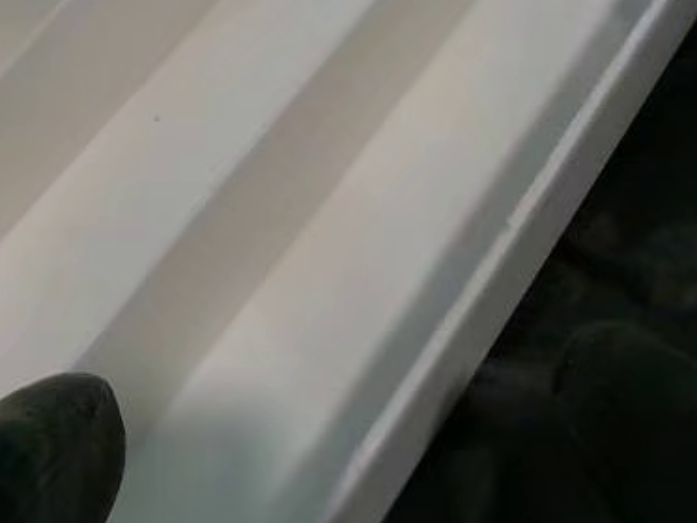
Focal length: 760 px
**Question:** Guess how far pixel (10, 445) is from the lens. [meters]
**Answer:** That's 0.070 m.

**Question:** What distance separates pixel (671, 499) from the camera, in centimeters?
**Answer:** It's 8.0 cm away.

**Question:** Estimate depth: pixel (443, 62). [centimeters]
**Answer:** Maybe 16.4 cm.

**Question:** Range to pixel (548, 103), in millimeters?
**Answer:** It's about 156 mm away.

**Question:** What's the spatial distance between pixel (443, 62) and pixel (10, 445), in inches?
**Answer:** They're about 4.8 in apart.

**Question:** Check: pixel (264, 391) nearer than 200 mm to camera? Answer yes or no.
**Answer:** yes

